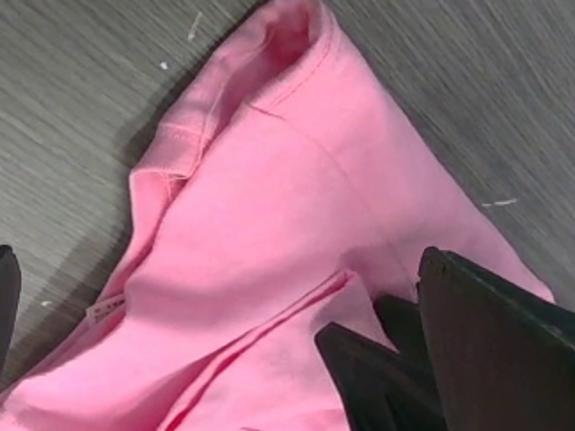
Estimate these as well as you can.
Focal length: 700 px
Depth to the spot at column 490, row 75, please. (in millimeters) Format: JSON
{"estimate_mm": 316}
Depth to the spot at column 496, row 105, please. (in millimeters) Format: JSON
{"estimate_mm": 326}
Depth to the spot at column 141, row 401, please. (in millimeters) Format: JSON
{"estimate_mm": 282}
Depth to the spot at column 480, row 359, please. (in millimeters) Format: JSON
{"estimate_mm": 118}
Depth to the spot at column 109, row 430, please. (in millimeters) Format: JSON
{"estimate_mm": 280}
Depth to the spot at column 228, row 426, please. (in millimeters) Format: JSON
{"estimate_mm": 317}
